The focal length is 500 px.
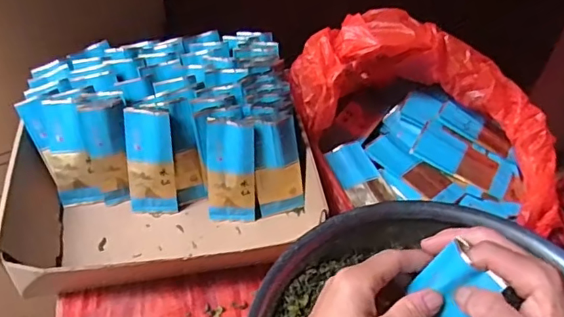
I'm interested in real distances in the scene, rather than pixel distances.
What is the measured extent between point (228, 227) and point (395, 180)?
0.694 ft

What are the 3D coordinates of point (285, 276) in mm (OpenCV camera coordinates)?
(3, 105, 447)

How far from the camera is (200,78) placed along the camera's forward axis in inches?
24.29

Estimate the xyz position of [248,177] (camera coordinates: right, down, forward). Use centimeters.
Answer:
(-3.8, 2.1, 57.5)

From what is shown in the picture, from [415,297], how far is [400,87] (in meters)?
0.418

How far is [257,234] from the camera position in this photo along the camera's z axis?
0.602 m

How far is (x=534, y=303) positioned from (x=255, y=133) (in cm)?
31.7

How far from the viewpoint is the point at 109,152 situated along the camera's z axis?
1.904 feet

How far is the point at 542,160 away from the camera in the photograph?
616 mm

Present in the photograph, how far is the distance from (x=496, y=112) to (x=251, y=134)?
32.9 centimetres

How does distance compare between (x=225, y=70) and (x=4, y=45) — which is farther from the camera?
(x=4, y=45)

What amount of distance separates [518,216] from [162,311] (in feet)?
1.369

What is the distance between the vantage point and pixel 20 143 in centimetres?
57.4

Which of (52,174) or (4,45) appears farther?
(4,45)

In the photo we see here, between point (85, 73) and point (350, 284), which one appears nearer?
point (350, 284)

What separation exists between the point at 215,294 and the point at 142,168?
16.7 centimetres

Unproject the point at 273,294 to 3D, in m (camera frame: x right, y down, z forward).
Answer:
(-0.007, 0.119, 0.437)

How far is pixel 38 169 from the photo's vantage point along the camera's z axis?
0.590 metres

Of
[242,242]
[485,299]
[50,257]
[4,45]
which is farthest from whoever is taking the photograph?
[4,45]

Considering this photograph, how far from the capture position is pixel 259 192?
1.932ft

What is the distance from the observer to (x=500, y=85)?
0.639 meters

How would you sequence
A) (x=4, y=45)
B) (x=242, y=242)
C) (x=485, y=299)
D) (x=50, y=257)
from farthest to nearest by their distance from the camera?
(x=4, y=45), (x=242, y=242), (x=50, y=257), (x=485, y=299)

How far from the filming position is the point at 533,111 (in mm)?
635
